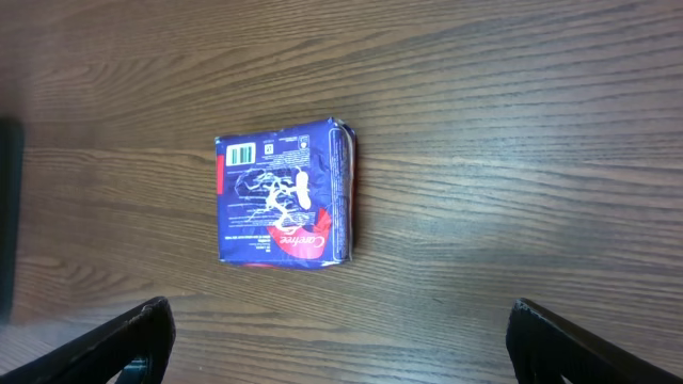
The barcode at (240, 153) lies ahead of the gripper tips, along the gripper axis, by 22.8 centimeters.
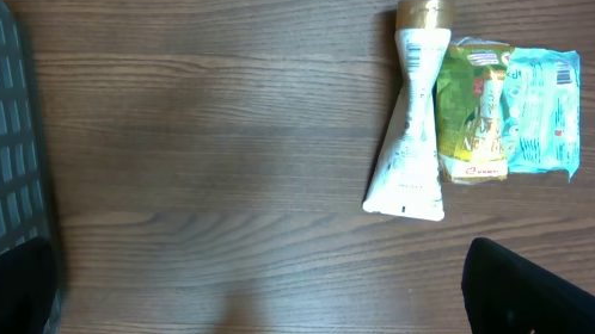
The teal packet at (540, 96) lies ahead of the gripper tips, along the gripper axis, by 27.5 centimeters.
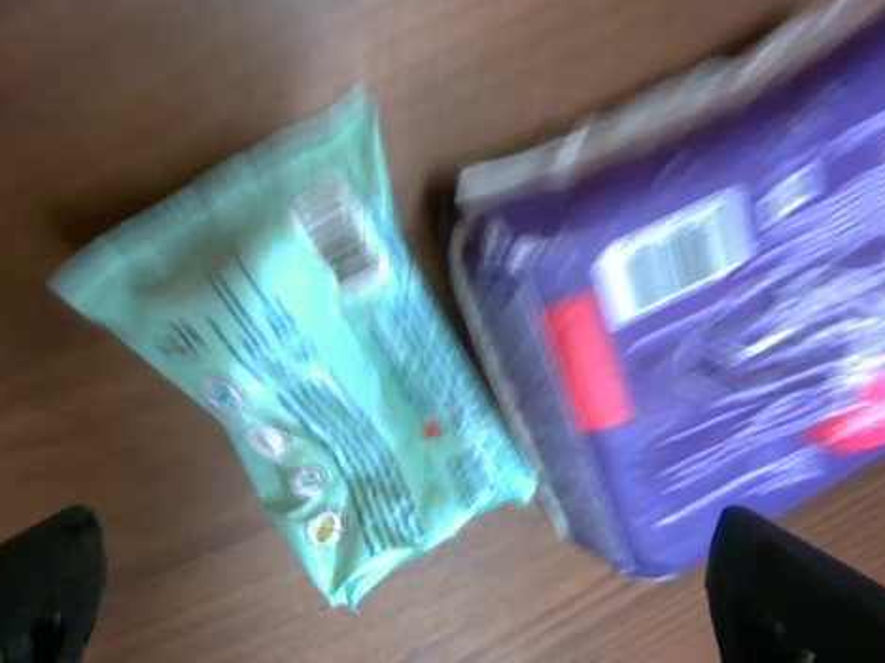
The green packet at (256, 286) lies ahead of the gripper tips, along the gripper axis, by 6.4 centimeters.
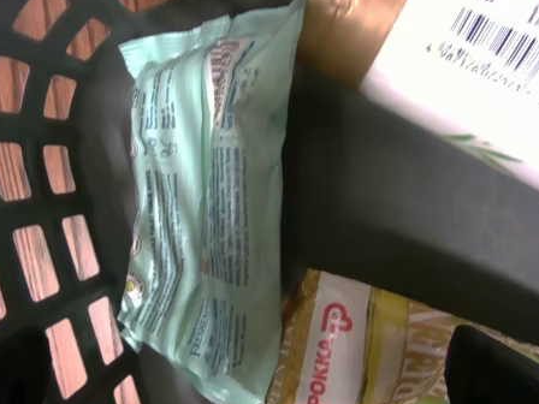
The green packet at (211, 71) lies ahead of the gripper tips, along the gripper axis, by 5.6 centimeters.
